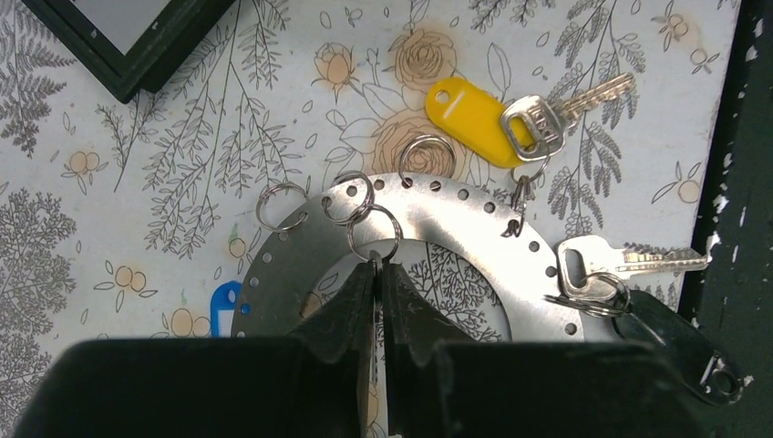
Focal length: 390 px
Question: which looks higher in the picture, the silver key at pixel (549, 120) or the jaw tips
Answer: The silver key at pixel (549, 120).

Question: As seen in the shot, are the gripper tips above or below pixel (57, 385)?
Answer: Above.

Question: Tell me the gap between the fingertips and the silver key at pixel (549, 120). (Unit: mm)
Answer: 88 millimeters.

